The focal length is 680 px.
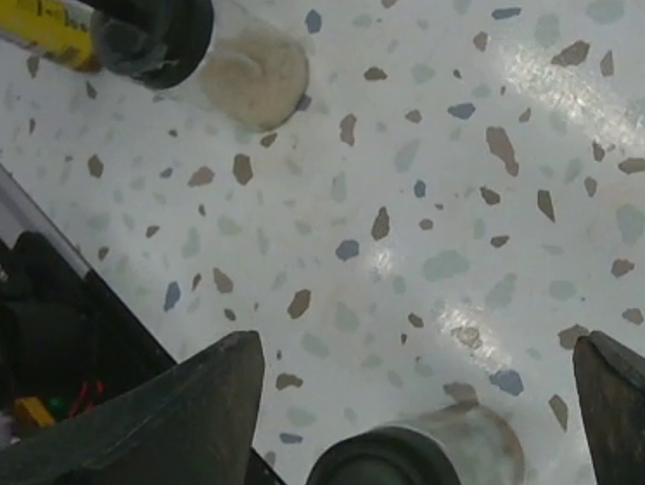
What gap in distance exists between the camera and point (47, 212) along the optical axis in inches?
21.67

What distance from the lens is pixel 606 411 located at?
0.12 meters

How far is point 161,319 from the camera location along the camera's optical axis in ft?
1.56

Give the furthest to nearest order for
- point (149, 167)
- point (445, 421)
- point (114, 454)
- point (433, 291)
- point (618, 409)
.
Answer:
point (149, 167)
point (433, 291)
point (445, 421)
point (618, 409)
point (114, 454)

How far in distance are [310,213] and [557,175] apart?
5.99 inches

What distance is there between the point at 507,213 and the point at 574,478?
139 mm

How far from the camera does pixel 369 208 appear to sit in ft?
1.31

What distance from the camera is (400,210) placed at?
0.39 meters

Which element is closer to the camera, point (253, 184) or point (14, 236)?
point (253, 184)

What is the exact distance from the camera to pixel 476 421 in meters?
0.32

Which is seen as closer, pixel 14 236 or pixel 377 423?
pixel 377 423

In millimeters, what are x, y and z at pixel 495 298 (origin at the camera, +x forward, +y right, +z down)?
(352, 92, 30)

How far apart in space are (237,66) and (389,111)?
0.290ft

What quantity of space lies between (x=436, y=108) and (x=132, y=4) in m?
0.16

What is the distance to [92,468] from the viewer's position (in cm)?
8.0

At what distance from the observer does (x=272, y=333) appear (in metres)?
0.43

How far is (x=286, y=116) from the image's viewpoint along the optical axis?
432 mm

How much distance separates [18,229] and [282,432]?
284 mm

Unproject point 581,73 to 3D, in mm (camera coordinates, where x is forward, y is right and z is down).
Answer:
(339, 134, -88)

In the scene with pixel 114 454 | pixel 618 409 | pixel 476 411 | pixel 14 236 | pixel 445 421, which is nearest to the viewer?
pixel 114 454

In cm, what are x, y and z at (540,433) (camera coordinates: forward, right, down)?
(33.2, 11.1, 9.7)

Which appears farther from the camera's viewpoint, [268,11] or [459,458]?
[268,11]

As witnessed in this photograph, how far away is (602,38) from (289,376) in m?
0.26
